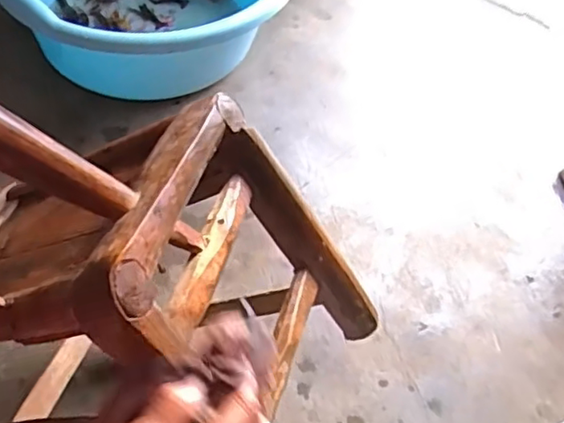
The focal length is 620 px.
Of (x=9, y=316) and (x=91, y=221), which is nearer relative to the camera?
(x=9, y=316)

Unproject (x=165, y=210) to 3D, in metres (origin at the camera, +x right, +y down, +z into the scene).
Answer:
(-0.088, -0.001, 0.448)

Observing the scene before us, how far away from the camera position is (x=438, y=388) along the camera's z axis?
3.077 ft

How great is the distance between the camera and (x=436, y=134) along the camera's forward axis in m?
1.224

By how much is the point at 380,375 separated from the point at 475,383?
0.434 feet

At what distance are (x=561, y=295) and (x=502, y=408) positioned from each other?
225 mm

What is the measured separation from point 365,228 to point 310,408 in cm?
31.6

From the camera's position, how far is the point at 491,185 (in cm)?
117.8

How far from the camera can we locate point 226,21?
1010mm

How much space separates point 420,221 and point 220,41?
0.449 meters

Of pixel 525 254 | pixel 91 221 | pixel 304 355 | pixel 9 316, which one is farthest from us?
pixel 525 254

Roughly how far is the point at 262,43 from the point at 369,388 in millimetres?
730

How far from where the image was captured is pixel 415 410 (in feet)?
3.006

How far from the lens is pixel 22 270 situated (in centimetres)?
53.0

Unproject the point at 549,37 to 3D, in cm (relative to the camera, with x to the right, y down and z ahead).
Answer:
(54.3, -37.0, 142.2)

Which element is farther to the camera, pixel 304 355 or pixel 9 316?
pixel 304 355

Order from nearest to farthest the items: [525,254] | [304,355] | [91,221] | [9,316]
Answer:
1. [9,316]
2. [91,221]
3. [304,355]
4. [525,254]

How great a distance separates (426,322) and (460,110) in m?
0.478

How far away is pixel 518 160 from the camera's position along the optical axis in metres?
1.245

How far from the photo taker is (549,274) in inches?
42.49

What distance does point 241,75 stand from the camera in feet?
4.036

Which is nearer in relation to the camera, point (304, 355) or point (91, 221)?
point (91, 221)

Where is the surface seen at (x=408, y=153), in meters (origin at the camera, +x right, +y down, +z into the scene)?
(0.217, -0.108, 1.190)
